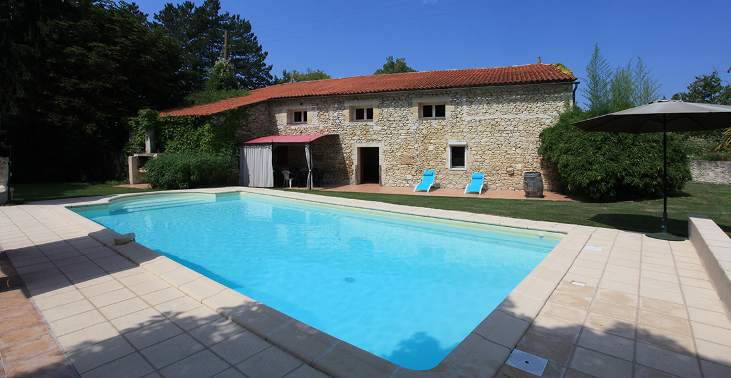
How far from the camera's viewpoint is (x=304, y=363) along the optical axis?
2311 millimetres

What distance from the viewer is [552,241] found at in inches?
235

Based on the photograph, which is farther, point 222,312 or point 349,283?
point 349,283

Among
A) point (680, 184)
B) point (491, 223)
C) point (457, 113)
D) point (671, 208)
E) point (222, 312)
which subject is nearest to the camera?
point (222, 312)

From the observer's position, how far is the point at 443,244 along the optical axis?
6398mm

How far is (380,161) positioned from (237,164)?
21.8 ft

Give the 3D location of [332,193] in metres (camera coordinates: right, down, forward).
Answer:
(-1.26, 0.16, 13.12)

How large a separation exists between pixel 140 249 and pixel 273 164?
12.1 m

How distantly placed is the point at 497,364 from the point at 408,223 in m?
5.65

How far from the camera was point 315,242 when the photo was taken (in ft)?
21.9

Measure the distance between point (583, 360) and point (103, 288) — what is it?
4384 mm

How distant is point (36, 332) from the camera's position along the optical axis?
8.80ft

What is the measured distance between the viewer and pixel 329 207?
10.1 m

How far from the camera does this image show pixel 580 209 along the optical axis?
28.5ft

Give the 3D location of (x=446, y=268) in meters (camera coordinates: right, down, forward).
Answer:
(1.22, 1.20, 5.19)

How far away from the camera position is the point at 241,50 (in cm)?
3419

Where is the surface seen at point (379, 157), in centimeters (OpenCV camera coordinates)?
(64, -142, 1569)

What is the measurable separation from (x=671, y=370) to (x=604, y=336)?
472 millimetres

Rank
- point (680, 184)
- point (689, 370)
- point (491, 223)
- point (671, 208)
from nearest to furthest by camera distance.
point (689, 370) < point (491, 223) < point (671, 208) < point (680, 184)

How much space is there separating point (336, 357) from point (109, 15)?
22.3 m

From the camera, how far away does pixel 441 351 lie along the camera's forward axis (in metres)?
3.15

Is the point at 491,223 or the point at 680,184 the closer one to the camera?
the point at 491,223

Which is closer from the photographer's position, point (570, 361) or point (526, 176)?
point (570, 361)
